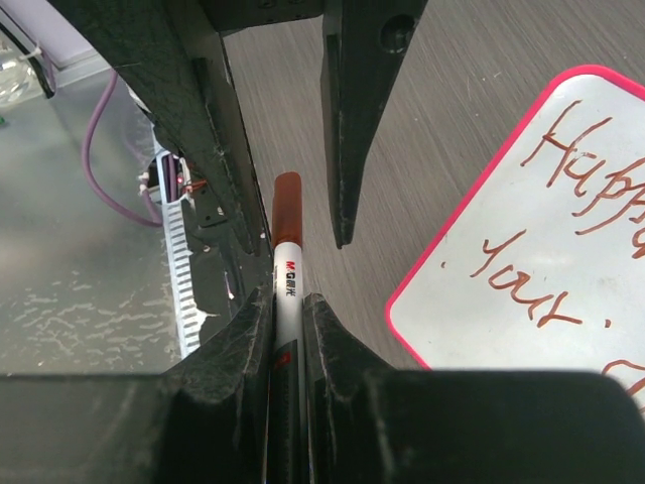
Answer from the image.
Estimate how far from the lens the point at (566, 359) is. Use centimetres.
32.8cm
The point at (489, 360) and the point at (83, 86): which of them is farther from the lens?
the point at (83, 86)
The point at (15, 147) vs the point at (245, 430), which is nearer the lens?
the point at (245, 430)
